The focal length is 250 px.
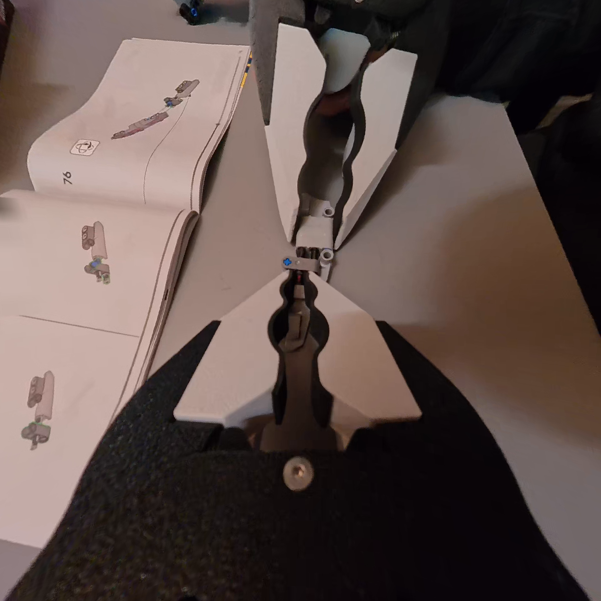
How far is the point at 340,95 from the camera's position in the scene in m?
0.170

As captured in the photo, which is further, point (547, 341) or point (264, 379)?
point (547, 341)

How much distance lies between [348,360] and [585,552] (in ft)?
0.515

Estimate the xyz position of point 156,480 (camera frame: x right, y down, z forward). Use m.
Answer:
(-0.029, 0.036, 0.050)

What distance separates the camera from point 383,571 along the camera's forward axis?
0.127 feet

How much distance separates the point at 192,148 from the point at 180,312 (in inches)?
4.99

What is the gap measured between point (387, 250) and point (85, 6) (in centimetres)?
41.9

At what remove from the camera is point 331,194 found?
0.615 ft

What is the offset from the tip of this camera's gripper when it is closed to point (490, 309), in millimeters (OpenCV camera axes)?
(118, 20, 4)

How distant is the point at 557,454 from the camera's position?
130mm

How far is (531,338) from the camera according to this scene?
0.492 feet

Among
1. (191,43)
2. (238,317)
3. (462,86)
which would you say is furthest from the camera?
(191,43)

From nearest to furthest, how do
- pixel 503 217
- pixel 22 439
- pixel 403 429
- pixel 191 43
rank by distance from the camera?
pixel 403 429
pixel 22 439
pixel 503 217
pixel 191 43

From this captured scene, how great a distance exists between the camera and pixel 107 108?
217 mm

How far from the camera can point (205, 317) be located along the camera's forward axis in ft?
0.522

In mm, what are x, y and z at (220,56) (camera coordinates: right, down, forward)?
(-76, -233, 241)

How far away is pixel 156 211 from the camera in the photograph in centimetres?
17.1

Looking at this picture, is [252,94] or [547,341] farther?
[252,94]

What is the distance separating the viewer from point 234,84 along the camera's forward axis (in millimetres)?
228

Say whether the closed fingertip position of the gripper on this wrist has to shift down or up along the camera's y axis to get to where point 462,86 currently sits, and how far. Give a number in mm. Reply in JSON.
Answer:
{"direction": "up", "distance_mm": 164}

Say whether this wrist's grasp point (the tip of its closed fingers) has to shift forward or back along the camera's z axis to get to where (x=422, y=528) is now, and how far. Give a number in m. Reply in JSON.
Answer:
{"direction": "back", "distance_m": 0.110}

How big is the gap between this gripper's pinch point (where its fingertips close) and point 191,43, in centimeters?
27.9

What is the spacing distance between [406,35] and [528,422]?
207mm

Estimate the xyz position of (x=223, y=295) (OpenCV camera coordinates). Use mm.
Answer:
(-50, -3, 164)

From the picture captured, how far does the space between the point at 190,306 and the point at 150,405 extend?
10.3cm

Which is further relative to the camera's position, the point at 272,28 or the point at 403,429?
the point at 272,28

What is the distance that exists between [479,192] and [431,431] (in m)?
0.194
